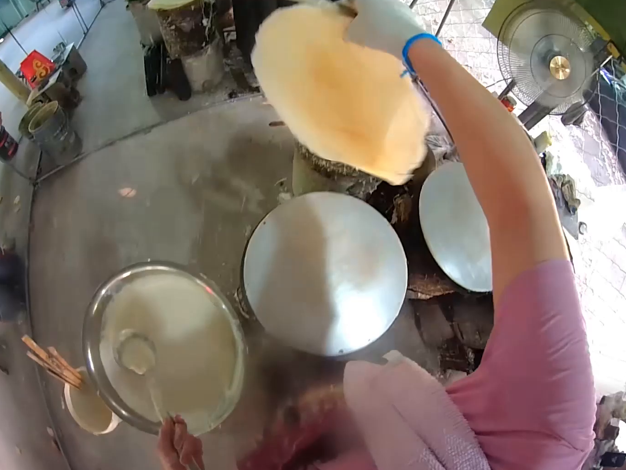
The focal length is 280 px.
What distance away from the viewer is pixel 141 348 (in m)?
0.42

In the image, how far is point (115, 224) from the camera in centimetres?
142.6

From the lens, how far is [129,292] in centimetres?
69.7

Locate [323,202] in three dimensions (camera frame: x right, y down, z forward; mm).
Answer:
(26, -81, 694)

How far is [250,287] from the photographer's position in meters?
0.62

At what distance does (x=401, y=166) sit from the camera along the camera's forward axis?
46.4 centimetres

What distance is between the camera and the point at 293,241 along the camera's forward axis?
0.66 metres

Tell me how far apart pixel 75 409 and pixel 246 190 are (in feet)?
4.57

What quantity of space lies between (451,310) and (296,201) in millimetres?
910

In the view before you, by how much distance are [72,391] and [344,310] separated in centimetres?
107.0

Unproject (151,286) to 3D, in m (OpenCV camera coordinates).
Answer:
(-0.455, 0.139, 0.694)

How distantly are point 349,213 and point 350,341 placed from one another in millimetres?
310

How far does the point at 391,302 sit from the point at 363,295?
74 millimetres

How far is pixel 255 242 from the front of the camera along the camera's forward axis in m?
0.65

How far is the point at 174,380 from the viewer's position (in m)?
0.64

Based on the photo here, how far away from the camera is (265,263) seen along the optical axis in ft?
2.10

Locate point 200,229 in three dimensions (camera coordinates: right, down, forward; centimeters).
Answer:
(-59.6, -3.7, 142.3)

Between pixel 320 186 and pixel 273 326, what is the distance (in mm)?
530
